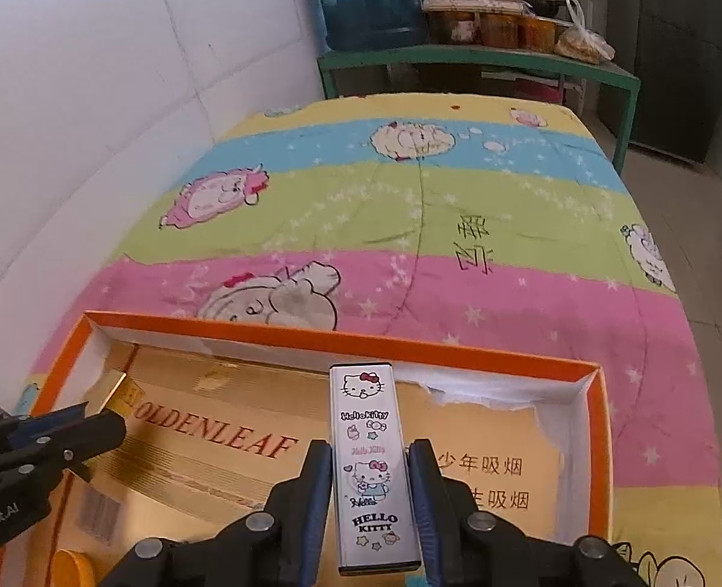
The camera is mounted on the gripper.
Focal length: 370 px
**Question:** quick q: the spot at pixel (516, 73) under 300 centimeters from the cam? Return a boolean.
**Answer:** True

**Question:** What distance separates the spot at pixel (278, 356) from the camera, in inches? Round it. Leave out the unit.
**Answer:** 7

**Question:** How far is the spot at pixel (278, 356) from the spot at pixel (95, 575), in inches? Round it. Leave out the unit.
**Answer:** 6

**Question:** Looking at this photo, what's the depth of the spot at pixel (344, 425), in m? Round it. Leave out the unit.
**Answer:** 0.12

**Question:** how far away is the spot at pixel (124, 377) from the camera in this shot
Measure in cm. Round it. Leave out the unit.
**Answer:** 18

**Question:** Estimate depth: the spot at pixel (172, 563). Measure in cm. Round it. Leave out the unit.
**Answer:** 6

